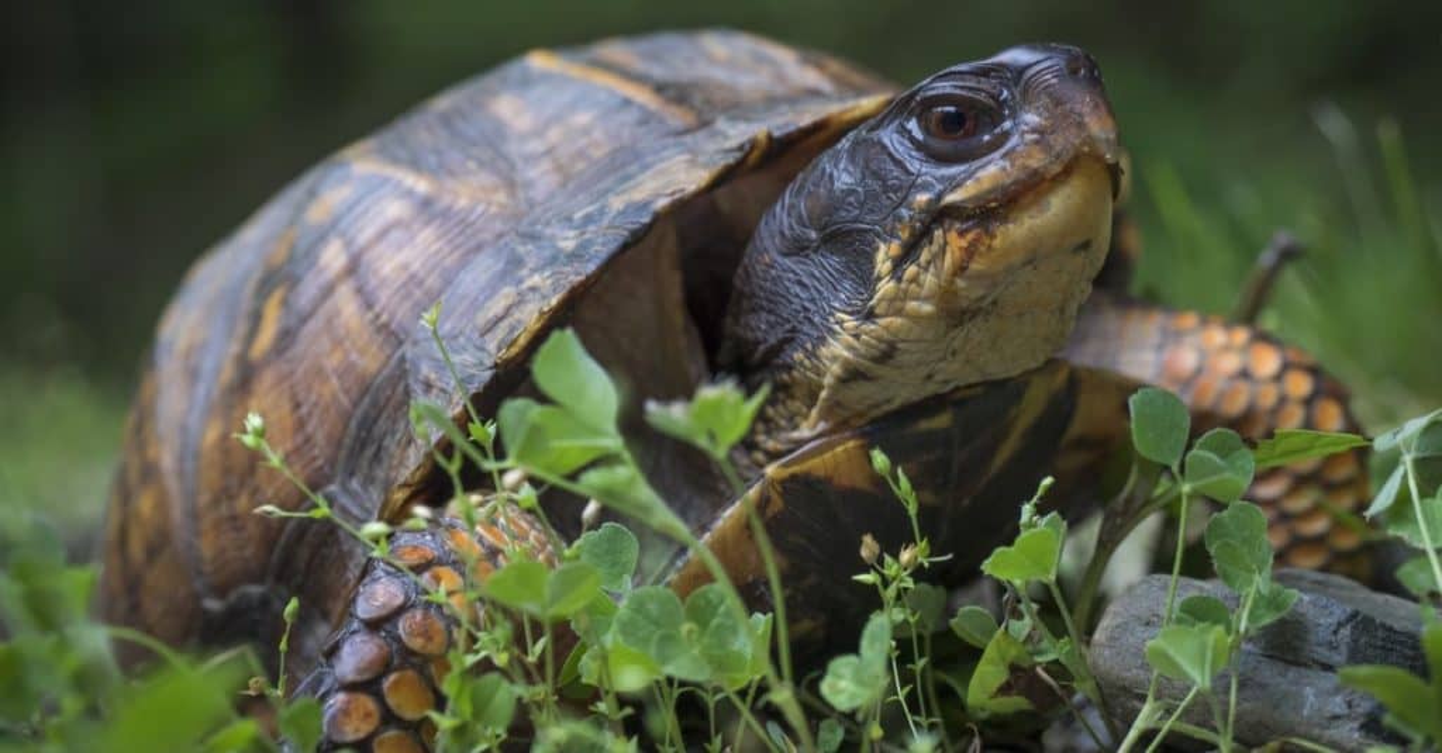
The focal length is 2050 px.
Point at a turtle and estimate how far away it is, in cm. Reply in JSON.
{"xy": [672, 299], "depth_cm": 26.8}
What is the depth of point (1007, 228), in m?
0.222
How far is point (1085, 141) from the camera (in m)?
0.219
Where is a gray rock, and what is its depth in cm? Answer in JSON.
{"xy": [1272, 659], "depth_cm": 20.7}
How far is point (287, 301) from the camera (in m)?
0.283
